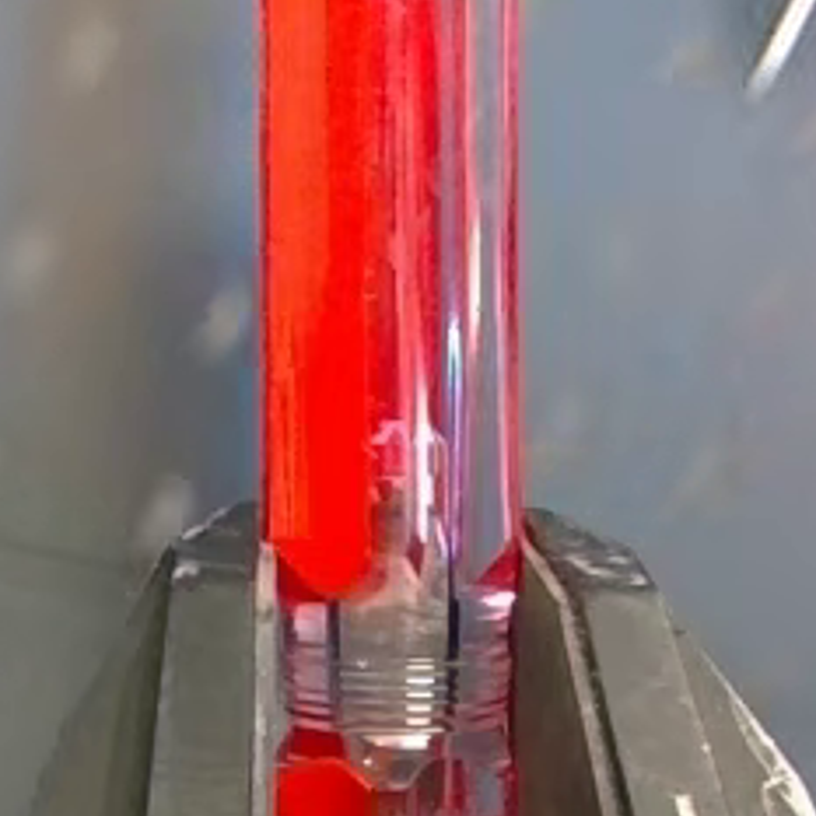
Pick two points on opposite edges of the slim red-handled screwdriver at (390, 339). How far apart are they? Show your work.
Actual size ≈ 2.2 cm
Opposite edges: (260, 339), (520, 339)
Size in the image = 520 - 260 = 260 px
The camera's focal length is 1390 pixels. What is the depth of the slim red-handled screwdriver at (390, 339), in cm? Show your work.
Distance from the camera = focal length * actual size / size in the image = 1390 * 2.2 / 260 = 11.8 cm
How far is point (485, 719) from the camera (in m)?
0.113
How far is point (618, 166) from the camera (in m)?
0.181
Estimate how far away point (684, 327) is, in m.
0.189
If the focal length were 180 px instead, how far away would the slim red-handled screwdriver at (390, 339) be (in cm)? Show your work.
Distance from the camera = focal length * actual size / size in the image = 180 * 2.2 / 260 = 1.5 cm
